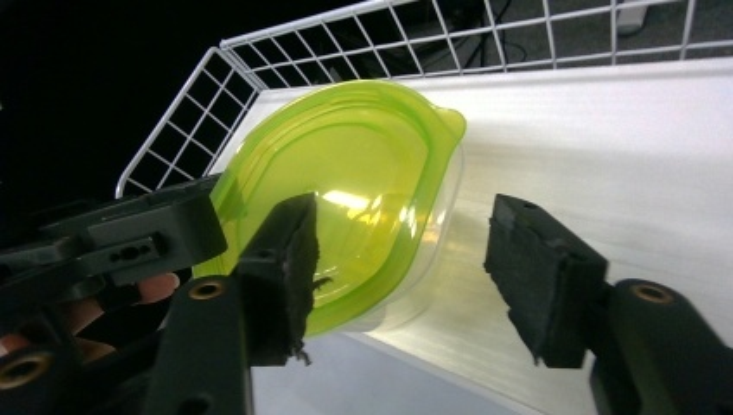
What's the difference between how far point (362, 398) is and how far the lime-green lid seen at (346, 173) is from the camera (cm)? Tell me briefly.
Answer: Approximately 20.6 centimeters.
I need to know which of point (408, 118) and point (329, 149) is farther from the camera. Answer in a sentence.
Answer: The farther one is point (329, 149).
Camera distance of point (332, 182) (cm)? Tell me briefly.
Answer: Somewhere near 15.6 centimeters.
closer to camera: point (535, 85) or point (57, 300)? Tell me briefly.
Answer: Point (57, 300), I think.
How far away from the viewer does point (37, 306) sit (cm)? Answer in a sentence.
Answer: That's 12.3 centimeters.
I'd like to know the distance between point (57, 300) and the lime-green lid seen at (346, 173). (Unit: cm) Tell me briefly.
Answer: Approximately 10.7 centimeters.
